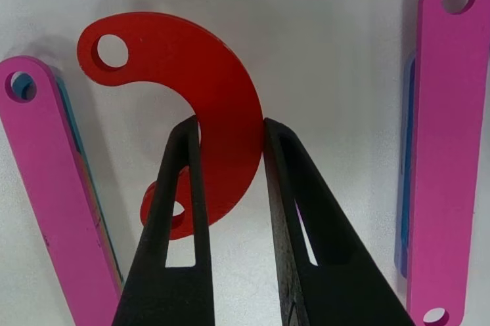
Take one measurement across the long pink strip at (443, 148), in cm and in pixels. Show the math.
True size ≈ 2.2 cm
Edges: (411, 145), (479, 152)
Size in pixels = √((479 − 411)² + (152 − 145)²) = 68 px
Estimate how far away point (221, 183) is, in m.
0.13
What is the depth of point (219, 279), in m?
0.16
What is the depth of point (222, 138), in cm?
12.7
